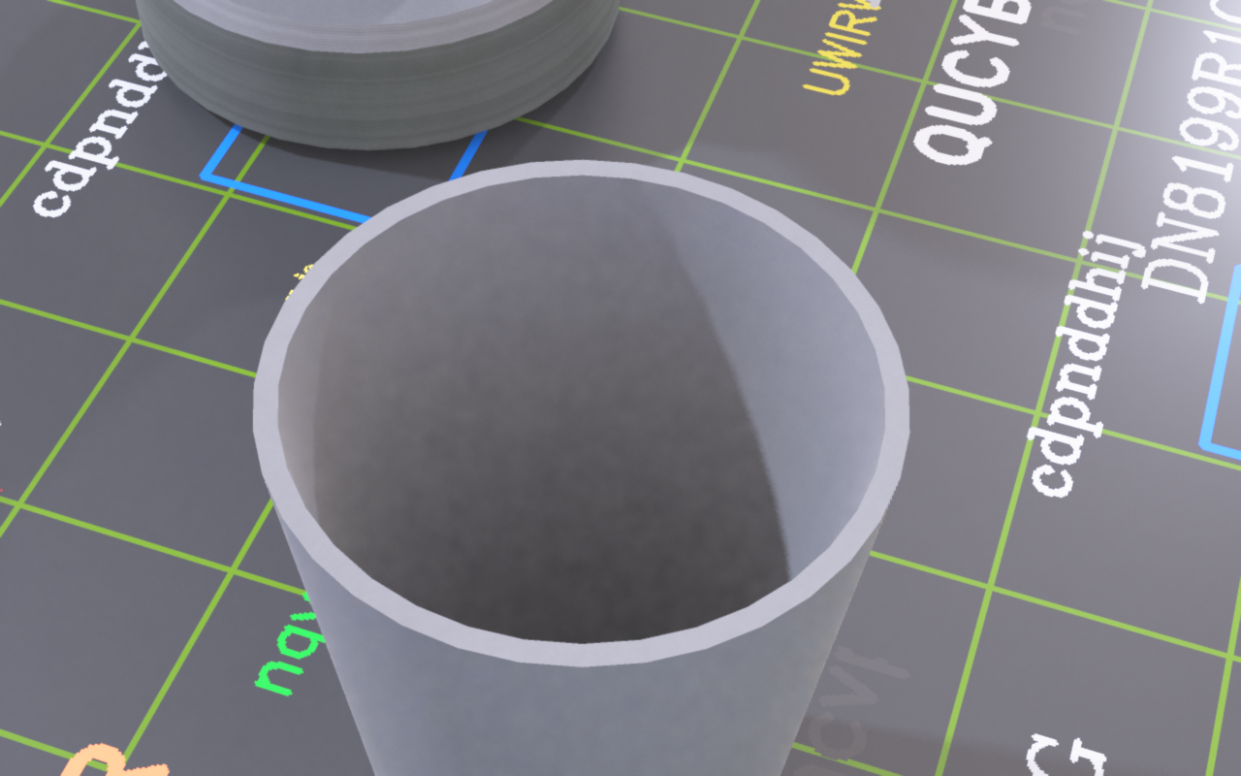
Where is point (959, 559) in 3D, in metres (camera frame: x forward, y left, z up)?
(0.372, -0.063, -0.032)

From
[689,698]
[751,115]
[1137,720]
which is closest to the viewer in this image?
[689,698]

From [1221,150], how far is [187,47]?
8.90 inches

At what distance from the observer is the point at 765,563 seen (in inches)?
11.89

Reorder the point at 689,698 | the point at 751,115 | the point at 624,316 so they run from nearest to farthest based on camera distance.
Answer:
1. the point at 689,698
2. the point at 624,316
3. the point at 751,115

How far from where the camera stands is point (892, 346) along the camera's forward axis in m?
0.254

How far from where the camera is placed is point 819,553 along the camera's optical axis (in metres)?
0.279

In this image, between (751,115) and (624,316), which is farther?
(751,115)

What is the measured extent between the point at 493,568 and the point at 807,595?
0.102 metres

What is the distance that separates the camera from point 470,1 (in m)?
0.417

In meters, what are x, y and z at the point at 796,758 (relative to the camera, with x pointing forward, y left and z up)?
(0.345, -0.030, -0.063)

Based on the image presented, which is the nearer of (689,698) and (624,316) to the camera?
(689,698)

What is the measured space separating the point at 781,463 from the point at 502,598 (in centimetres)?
6.3

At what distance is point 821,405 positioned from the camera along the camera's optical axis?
0.897 feet

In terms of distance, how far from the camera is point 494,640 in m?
0.225

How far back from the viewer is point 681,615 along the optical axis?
32.9cm

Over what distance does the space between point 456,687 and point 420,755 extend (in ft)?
0.093

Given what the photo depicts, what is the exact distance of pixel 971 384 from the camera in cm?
39.9

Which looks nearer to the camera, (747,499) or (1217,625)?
(747,499)

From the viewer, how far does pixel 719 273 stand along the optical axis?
278 millimetres

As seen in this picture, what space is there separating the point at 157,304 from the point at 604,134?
0.104 metres

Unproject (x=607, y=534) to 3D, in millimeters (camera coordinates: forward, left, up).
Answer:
(323, 2, -24)

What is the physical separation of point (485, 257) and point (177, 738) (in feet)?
0.381
